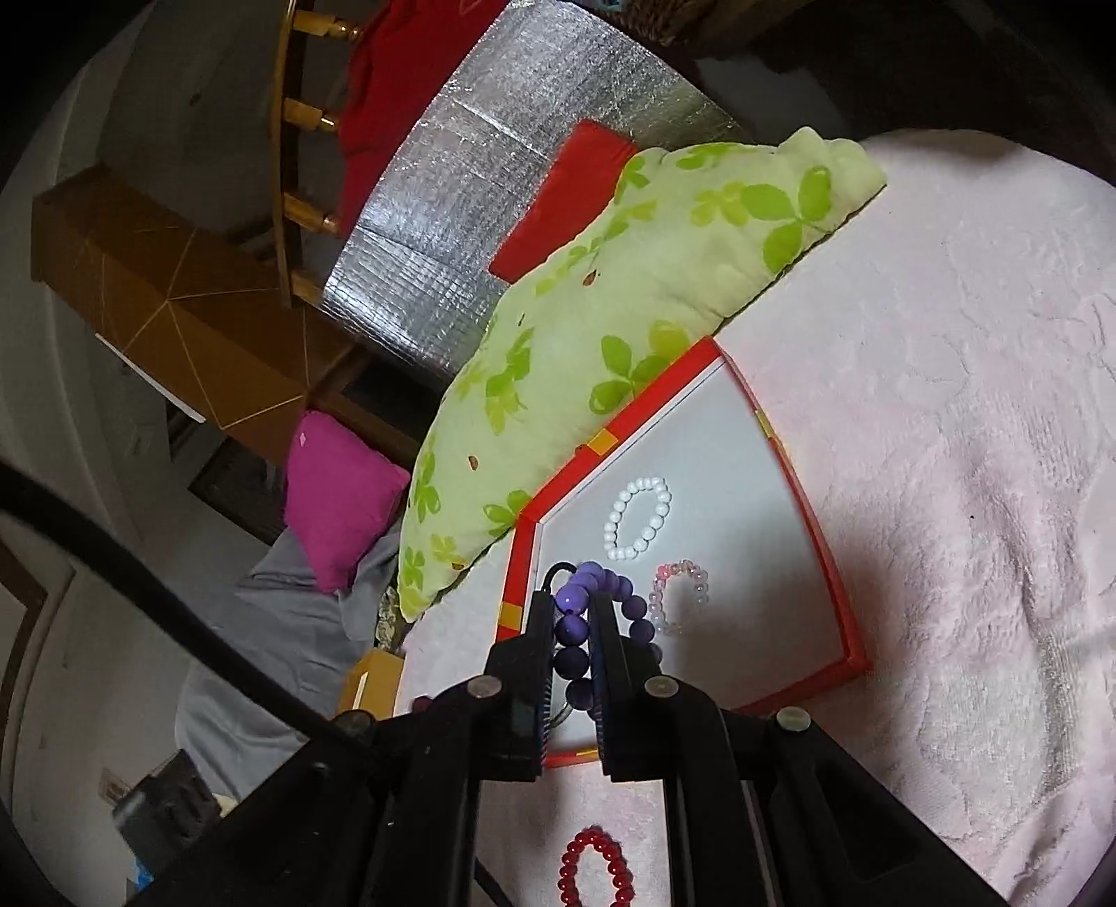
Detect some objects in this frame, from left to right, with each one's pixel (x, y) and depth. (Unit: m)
gray blanket: [307, 639], 0.816 m
magenta pillow: [343, 495], 0.889 m
red cushion: [582, 178], 0.675 m
white bead bracelet: [614, 550], 0.317 m
pink bead bracelet: [655, 613], 0.247 m
green floral pillow: [686, 238], 0.319 m
red and white box: [777, 628], 0.178 m

